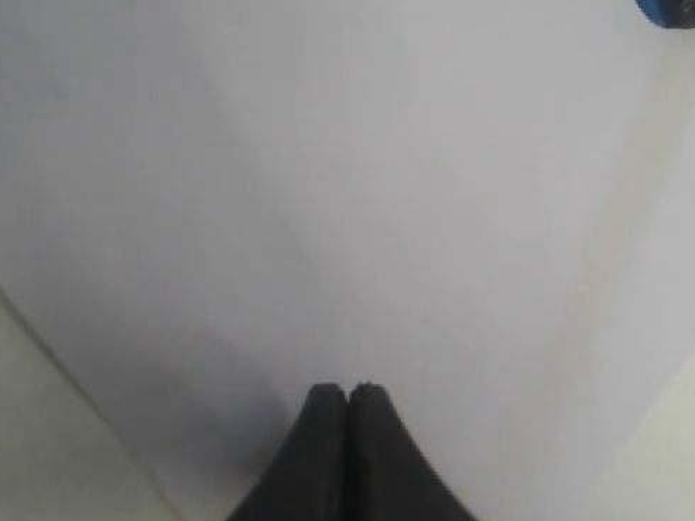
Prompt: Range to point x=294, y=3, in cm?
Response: 12.1 centimeters.

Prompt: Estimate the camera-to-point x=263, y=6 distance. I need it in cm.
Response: 11.7 centimeters.

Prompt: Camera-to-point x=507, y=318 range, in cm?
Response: 15.6 centimeters.

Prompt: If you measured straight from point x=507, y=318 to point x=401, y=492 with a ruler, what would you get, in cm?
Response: 8.0 centimeters.

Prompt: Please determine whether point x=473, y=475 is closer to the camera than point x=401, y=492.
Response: No.

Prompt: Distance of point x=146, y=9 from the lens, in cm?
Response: 10.7 centimeters.

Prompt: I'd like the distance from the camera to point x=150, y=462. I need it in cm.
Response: 11.2 centimeters.

